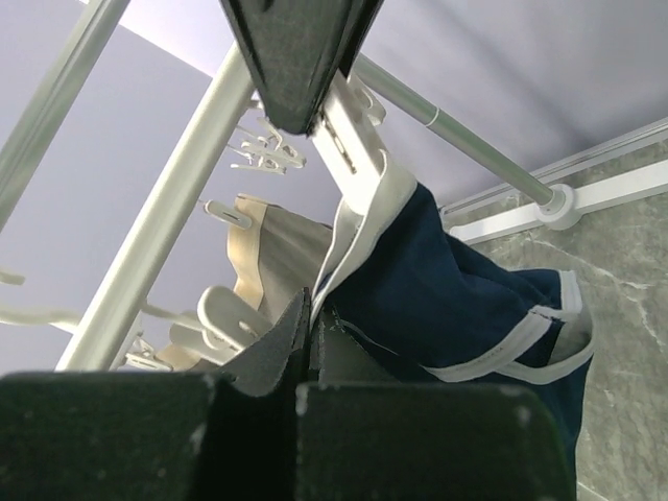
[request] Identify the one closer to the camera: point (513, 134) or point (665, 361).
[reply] point (665, 361)
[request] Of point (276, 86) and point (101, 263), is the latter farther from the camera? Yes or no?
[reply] yes
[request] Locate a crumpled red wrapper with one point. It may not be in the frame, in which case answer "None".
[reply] None
